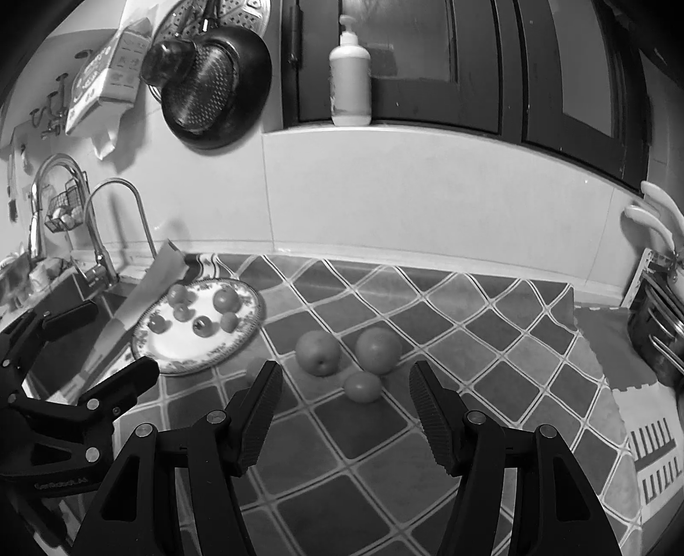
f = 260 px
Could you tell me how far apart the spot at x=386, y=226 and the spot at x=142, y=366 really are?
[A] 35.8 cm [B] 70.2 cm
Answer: A
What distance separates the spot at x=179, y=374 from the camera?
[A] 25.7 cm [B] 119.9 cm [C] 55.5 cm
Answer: A
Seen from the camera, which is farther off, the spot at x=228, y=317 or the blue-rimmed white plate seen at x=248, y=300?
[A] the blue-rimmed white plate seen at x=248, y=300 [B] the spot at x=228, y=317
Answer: A
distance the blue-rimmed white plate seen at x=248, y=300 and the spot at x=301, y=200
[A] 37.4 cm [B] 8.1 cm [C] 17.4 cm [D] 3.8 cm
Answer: C
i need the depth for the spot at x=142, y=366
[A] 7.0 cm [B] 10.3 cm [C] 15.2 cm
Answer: B
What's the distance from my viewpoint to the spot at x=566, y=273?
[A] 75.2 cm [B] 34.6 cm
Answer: B
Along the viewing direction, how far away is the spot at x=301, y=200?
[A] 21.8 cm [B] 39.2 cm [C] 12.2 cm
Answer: B
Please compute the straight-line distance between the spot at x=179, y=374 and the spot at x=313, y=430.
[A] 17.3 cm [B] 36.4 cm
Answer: A
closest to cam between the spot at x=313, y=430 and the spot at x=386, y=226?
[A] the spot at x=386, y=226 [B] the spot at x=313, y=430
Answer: B
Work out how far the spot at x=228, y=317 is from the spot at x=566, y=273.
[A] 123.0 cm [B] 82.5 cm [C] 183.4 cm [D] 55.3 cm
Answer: D
